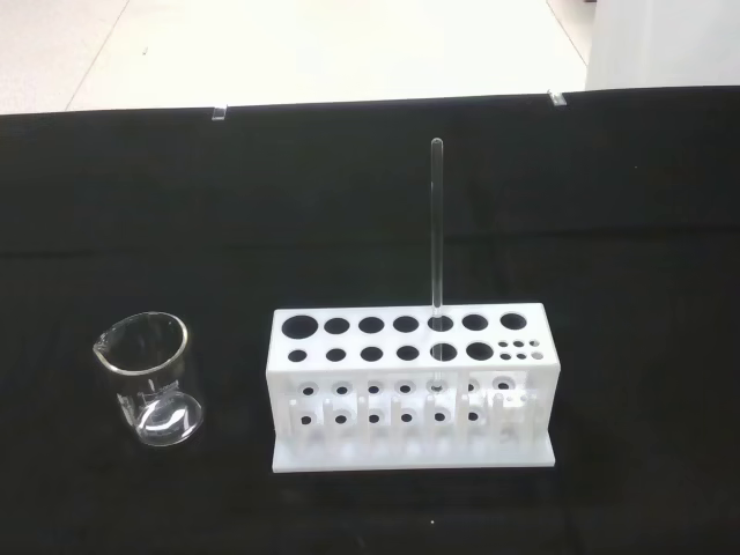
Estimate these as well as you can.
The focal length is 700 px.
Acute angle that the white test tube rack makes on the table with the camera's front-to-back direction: 89 deg
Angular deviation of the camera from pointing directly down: 49 deg
